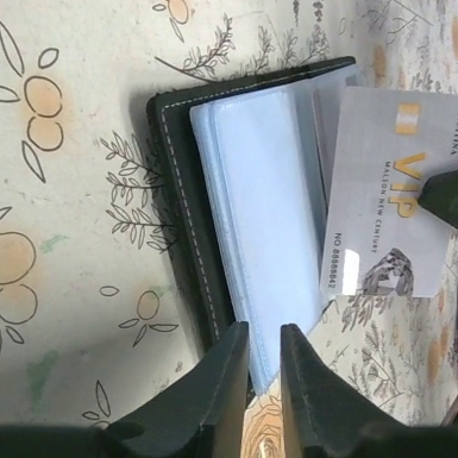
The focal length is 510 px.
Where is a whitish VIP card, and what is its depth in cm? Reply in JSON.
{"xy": [405, 131], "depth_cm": 20.0}
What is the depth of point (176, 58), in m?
0.150
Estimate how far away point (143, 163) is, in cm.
13.9
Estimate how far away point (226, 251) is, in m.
0.155
